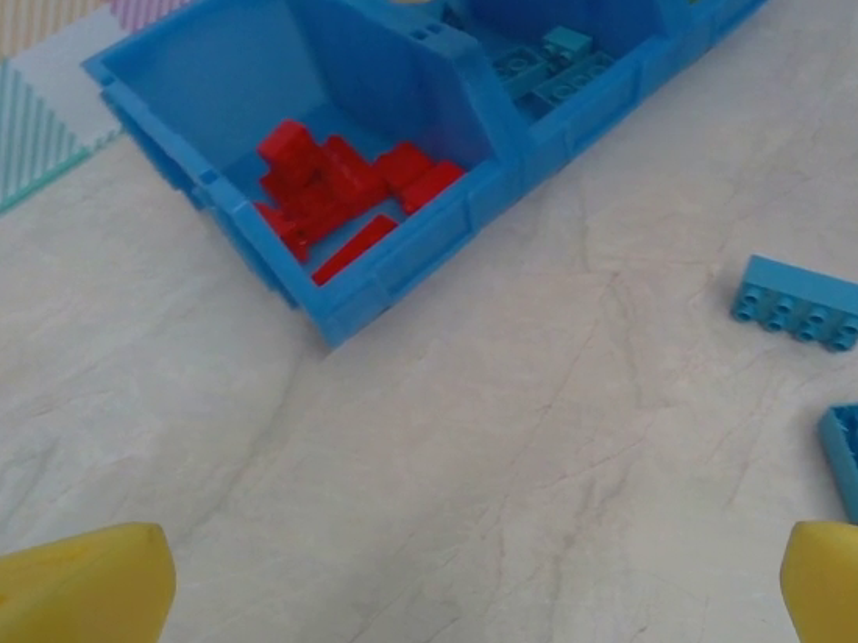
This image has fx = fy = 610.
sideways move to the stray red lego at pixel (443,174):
Left 2 centimetres
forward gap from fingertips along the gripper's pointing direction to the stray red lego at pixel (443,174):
32 centimetres
